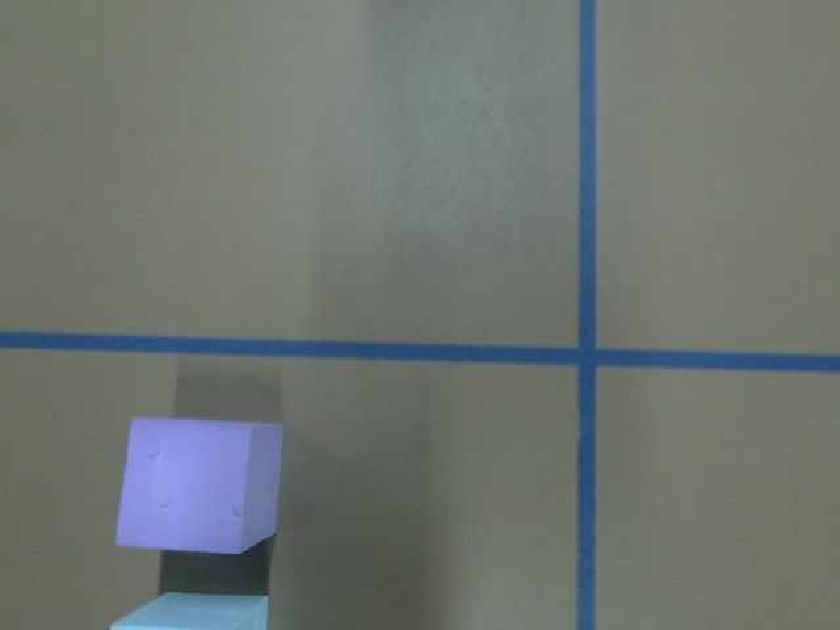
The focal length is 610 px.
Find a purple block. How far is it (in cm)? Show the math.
Position in the image: (202, 478)
Opposite edges: (124, 481), (278, 490)
Size in the image = sqrt((278 - 124)**2 + (490 - 481)**2) = 154 px
Physical size ~ 8.0 cm
Distance = focal length * physical size / size in the image = 610 * 8.0 / 154 = 31.7 cm
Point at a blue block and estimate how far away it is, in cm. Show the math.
Position in the image: (176, 610)
Opposite edges: (135, 610), (267, 610)
Size in the image = 267 - 135 = 132 px
Physical size ~ 6.6 cm
Distance = focal length * physical size / size in the image = 610 * 6.6 / 132 = 30.5 cm
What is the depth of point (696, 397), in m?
0.348
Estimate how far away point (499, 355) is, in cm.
35.7
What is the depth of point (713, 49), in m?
0.382
